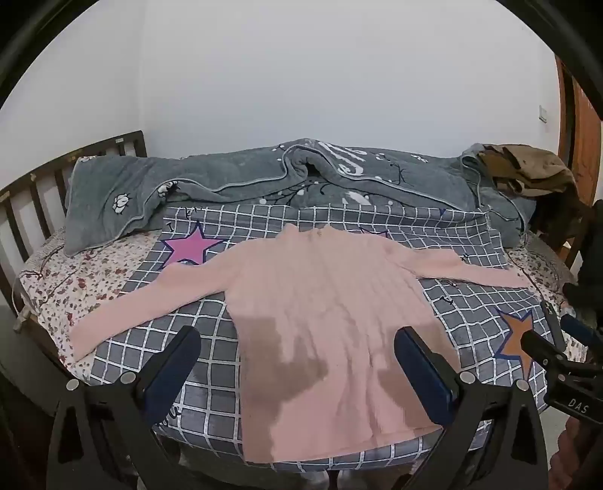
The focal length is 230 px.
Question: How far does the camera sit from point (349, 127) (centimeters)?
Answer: 85.6 cm.

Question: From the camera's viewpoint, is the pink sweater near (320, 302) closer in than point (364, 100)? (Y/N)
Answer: Y.

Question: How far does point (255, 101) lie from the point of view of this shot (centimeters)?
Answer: I'd say 81.9 cm.

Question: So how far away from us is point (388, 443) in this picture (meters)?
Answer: Point (388, 443) sits about 0.219 m away.

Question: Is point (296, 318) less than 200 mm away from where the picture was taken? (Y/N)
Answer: N.

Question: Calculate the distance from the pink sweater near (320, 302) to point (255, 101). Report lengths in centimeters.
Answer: About 90.9 cm, straight-line.

